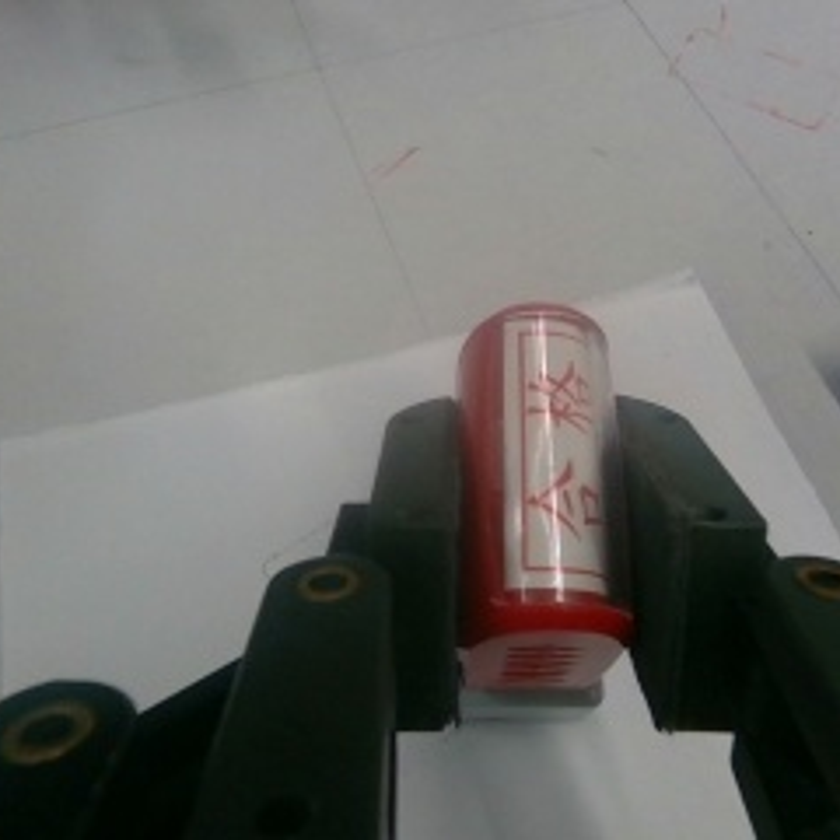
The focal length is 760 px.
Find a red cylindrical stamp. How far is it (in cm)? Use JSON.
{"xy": [544, 617], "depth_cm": 8.2}
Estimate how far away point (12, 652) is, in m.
0.131
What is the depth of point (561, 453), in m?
0.091
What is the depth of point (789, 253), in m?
0.178
